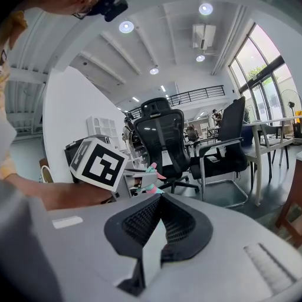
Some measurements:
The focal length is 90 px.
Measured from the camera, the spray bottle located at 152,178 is 0.22 m away.
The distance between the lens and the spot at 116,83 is 5.46 m.
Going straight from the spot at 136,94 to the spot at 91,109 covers 4.29 m.
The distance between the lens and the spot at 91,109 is 2.50 m.
